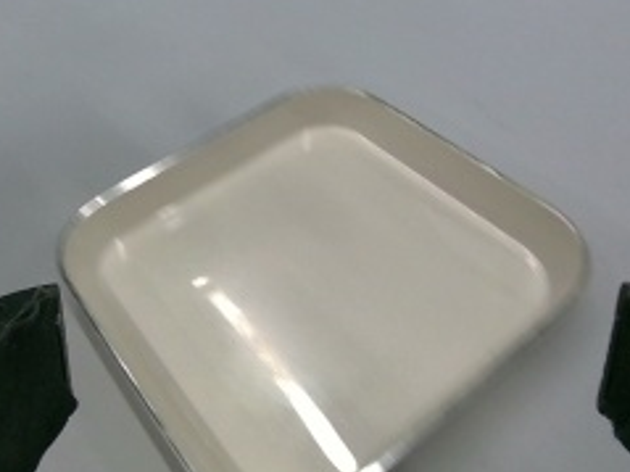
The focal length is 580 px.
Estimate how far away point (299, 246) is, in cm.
22.4
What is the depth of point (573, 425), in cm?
17.1
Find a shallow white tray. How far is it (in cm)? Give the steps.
Pixel: (315, 272)
Edges: (154, 415), (444, 143)
Apparent span = √((444 - 154)² + (415 - 143)²) = 398 px
Real span ≈ 15.0 cm
Depth = focal length × real span / apparent span = 580 × 15.0 / 398 = 21.9 cm
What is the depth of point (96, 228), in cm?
23.1
